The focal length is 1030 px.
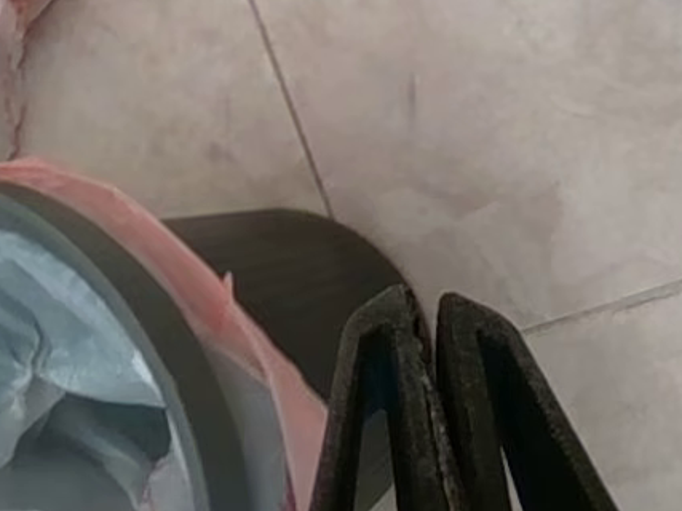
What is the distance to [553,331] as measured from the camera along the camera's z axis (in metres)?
0.591

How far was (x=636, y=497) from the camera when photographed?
58.5 centimetres

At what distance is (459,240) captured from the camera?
603mm

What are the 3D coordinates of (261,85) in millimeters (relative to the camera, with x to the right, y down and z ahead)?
(-48, -101, 638)

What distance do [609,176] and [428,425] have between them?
0.489 metres

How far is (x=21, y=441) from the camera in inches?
18.33

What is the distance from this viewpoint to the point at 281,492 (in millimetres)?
365

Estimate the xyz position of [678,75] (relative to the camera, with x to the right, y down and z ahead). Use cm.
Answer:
(17.4, -9.2, 54.4)

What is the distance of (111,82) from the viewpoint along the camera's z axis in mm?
677

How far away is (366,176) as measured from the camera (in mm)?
619

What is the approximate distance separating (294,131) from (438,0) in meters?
0.115

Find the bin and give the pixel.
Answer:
(267, 265)

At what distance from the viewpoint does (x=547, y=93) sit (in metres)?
0.572
